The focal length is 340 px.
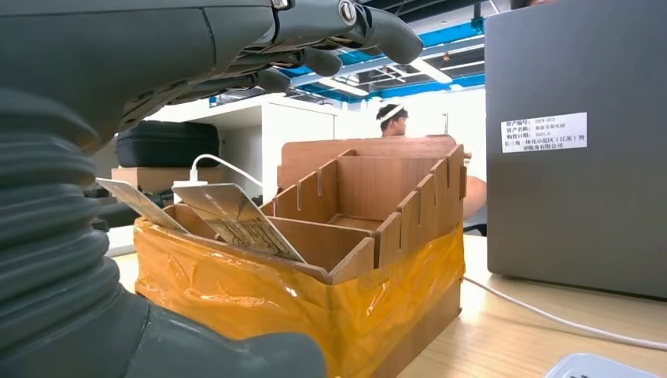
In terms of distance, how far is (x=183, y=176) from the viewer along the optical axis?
0.78 meters

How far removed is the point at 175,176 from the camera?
30.07 inches
